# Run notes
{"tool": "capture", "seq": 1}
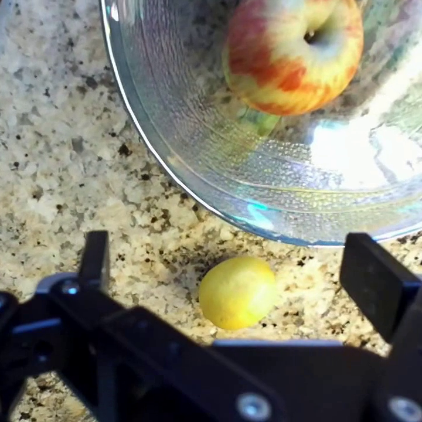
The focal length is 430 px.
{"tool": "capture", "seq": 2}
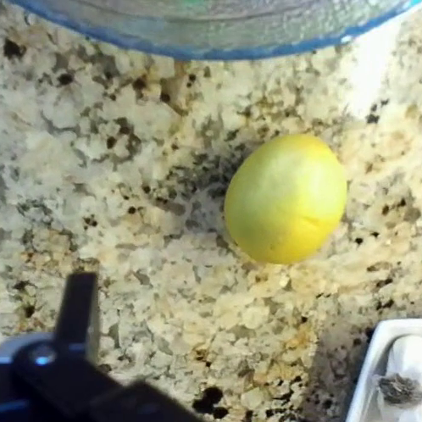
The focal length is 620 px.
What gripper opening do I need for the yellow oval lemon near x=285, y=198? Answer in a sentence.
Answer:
My estimate is 57 millimeters.
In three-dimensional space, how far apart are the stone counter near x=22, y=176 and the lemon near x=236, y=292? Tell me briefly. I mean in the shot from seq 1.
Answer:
About 197 millimeters apart.
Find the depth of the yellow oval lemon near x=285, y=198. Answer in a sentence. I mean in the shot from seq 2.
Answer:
I'd estimate 301 millimeters.
